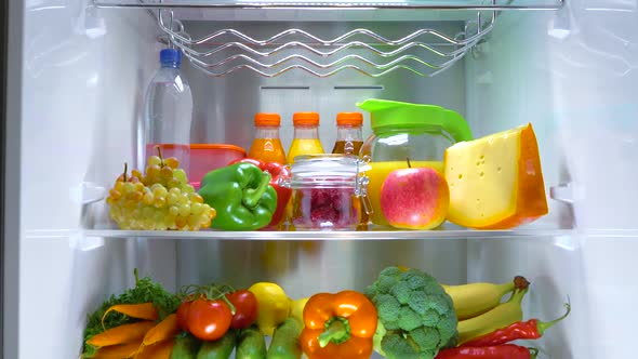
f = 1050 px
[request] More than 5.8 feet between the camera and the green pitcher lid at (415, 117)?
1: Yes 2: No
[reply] 2
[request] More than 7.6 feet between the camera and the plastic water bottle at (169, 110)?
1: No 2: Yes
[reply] 1
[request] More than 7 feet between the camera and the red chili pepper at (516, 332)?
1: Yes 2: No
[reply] 2
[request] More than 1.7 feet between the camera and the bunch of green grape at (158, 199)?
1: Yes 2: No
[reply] 1
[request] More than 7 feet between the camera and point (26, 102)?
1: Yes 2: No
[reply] 2
